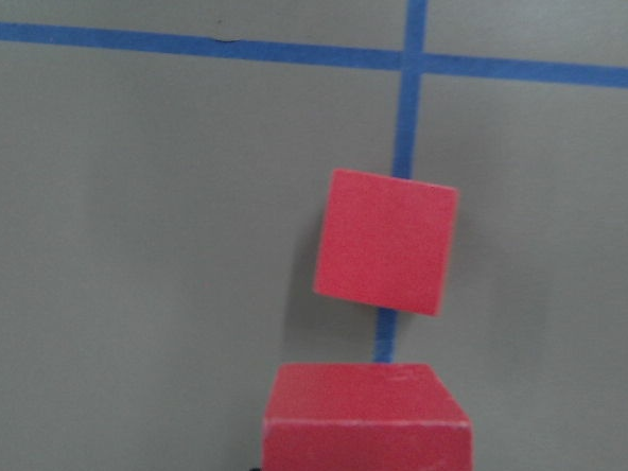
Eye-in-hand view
viewer distance to the spot at [476, 327]: 23.7 centimeters.
the spot at [546, 306] observed depth: 23.3 centimeters.
point-to-point distance the spot at [310, 420]–the spot at [476, 327]: 13.8 centimeters.
